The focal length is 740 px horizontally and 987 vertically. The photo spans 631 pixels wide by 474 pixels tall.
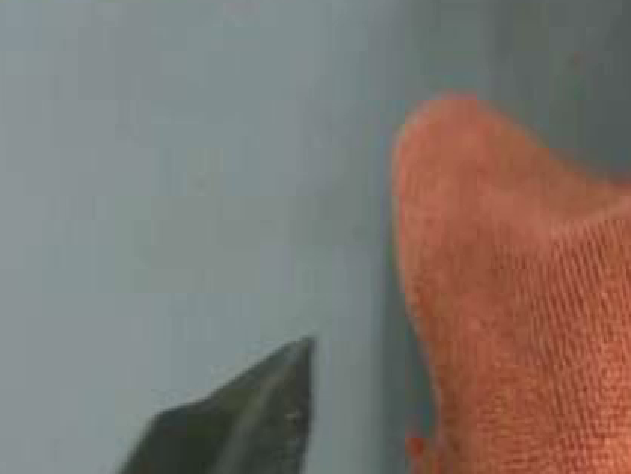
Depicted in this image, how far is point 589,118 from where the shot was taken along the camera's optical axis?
0.841ft

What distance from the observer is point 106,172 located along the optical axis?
0.326m

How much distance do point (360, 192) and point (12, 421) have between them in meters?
0.123

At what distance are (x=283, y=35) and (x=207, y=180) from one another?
0.262 ft

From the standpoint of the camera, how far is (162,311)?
0.856 ft

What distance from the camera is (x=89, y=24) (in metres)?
0.419

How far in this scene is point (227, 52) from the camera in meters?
0.359

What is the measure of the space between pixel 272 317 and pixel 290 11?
159 mm

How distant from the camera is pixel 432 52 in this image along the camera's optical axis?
1.022 feet

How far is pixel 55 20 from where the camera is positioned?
0.432 metres

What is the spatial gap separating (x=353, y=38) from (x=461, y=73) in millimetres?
59

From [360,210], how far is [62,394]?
10.4 cm

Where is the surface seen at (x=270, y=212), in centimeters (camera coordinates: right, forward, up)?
(-1.4, 27.7, 0.6)

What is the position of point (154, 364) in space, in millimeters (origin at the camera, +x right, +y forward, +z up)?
(-49, 246, -31)

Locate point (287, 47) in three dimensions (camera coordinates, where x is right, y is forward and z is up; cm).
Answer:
(-1.0, 34.8, 6.2)

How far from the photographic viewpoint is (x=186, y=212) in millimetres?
292

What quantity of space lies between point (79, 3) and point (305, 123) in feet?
0.609

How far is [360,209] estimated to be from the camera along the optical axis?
0.264 meters
